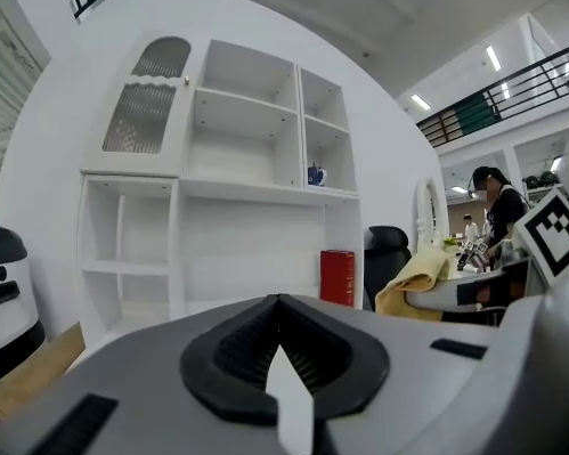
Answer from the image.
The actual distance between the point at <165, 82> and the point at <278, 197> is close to 58.6 cm.
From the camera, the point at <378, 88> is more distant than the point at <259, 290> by 52.6 cm.
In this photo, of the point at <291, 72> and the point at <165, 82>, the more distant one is the point at <291, 72>.
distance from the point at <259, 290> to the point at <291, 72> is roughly 102.7 cm
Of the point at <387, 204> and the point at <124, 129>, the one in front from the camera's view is the point at <124, 129>.
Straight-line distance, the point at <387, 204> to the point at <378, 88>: 124.2 cm.
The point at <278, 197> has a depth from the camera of 69.7 cm.
